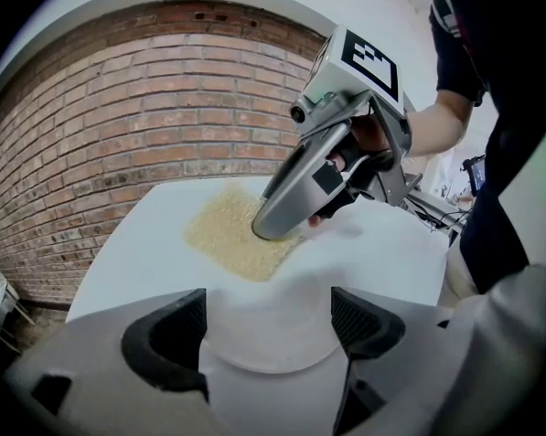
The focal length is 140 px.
From the viewpoint of this photo, the sponge at (x=229, y=236) is 12.0 cm away.
As far as I can tell, pixel (x=233, y=309) is 10.1 cm from the camera.
Looking at pixel (x=206, y=120) and the plate at (x=270, y=329), what sits nearer the lens is the plate at (x=270, y=329).
From where the picture was taken, pixel (x=324, y=157) is about 10.0 cm away.
Pixel (x=236, y=144) is at a depth of 46.5 cm.
